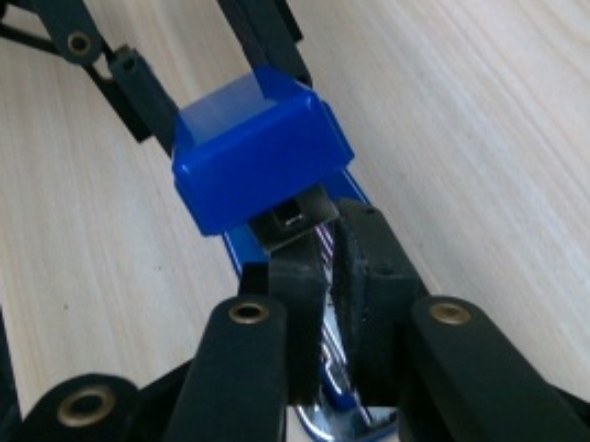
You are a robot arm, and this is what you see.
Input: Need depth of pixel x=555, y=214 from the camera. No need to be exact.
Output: 0.17 meters
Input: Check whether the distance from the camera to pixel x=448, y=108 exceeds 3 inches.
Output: yes
